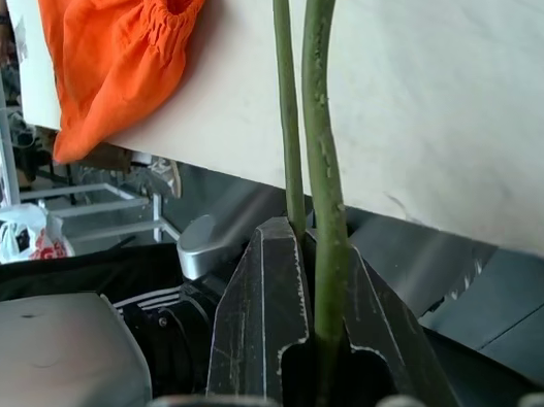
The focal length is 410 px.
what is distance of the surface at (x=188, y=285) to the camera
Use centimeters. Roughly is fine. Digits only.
42
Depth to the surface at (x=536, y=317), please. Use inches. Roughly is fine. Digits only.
32
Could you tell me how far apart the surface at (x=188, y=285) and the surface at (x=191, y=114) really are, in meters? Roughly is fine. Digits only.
0.24
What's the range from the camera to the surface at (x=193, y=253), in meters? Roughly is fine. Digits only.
0.48
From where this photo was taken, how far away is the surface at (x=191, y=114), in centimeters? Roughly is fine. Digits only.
23
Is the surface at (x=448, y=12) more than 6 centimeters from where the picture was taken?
Yes.
